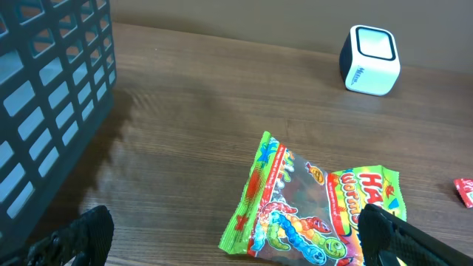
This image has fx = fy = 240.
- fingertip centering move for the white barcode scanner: Right: 24.0 centimeters / up: 0.2 centimeters.
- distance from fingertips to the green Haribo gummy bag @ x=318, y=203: 17.4 centimeters.
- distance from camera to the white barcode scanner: 43.3 centimeters.
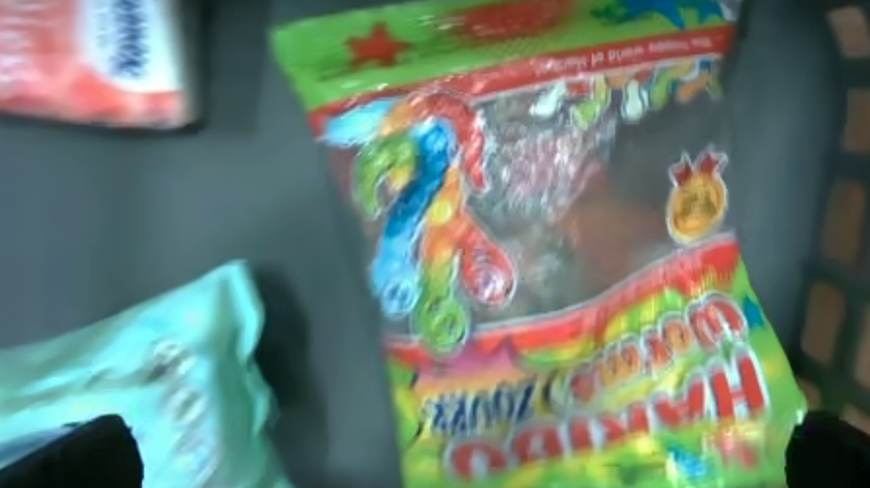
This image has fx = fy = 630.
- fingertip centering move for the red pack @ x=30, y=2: Left: 11.1 centimeters / up: 5.3 centimeters.
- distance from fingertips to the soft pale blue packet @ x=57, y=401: 14.6 centimeters.
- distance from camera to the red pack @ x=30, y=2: 15.9 centimeters.
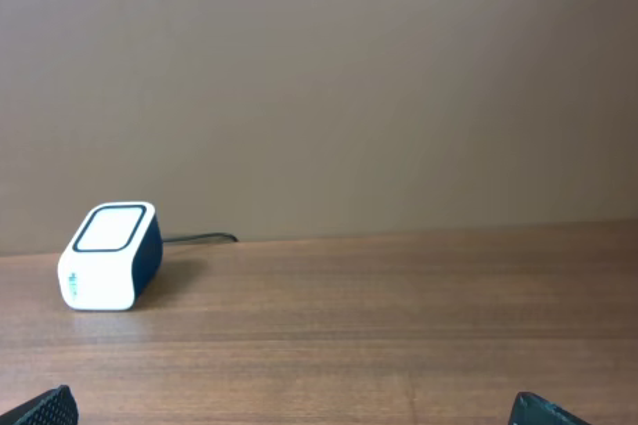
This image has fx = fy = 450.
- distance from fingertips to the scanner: 44.5 centimeters.
